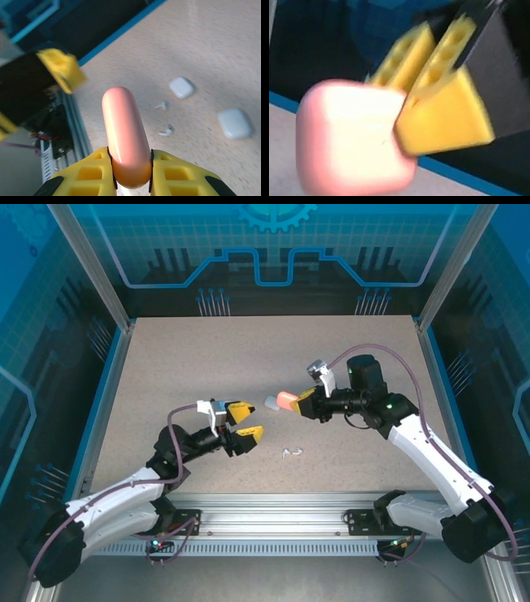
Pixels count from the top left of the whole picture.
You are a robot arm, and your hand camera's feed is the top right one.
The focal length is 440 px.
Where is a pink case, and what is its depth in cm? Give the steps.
Pixel: (352, 142)
Edge pixels: (296, 148), (393, 132)
Apparent span = sqrt((393 - 296)^2 + (148 - 132)^2) = 98 px
Actual span ≈ 3.8 cm
Depth = focal length * actual span / apparent span = 440 * 3.8 / 98 = 17.1 cm
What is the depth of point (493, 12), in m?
0.191
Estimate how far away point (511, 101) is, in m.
0.197
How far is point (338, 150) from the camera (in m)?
0.154
